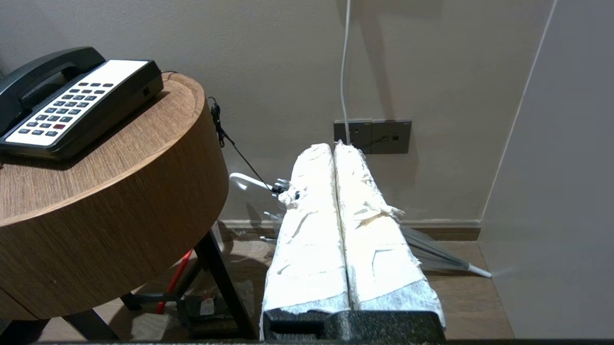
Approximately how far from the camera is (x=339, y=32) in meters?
0.627

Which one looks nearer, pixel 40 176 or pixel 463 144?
pixel 40 176

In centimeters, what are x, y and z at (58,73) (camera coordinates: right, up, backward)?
(-35.6, 14.2, -46.1)

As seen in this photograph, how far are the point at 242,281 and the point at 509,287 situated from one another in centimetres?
67.6

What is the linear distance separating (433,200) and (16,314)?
0.863 metres

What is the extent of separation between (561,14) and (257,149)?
0.652 m

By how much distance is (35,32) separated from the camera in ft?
2.170

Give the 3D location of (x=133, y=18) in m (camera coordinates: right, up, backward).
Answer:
(-0.341, 0.302, -0.635)

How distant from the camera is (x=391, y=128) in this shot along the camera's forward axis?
75.2 centimetres

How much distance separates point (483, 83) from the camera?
675mm

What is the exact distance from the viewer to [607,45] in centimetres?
46.2

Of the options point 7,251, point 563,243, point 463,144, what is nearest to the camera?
point 7,251

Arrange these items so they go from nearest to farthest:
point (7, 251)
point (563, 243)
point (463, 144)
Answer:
point (7, 251)
point (563, 243)
point (463, 144)

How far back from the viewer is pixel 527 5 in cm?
57.9

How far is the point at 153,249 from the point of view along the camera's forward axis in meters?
0.406

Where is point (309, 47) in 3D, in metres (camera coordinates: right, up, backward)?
(0.004, 0.248, -0.650)

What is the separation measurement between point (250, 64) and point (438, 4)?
1.223 feet

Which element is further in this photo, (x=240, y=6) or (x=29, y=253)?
(x=240, y=6)

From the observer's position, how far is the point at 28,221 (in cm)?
30.9

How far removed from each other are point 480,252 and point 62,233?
3.172 feet

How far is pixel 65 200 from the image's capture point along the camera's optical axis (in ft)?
1.071

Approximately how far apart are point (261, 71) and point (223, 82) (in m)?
0.090
